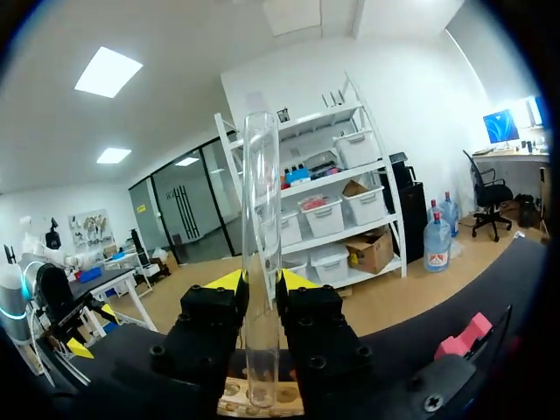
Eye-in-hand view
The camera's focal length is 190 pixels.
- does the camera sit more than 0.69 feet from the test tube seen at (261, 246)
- no
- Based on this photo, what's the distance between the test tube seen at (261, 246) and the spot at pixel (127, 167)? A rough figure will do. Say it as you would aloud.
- seventeen feet
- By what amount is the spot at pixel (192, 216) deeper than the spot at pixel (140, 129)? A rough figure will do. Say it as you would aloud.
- four feet
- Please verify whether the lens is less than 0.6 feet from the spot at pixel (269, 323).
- yes
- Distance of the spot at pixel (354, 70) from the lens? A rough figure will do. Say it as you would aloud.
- five feet
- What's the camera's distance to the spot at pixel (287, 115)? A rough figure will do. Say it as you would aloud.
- four feet
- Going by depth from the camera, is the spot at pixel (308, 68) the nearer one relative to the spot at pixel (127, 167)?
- yes
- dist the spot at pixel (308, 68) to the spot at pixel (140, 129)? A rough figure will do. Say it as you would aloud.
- nine feet
